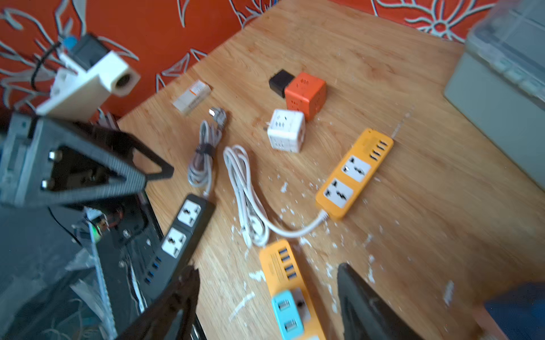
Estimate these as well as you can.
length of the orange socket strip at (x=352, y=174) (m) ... 0.163
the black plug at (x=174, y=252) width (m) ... 0.057
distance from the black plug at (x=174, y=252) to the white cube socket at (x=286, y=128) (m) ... 0.275
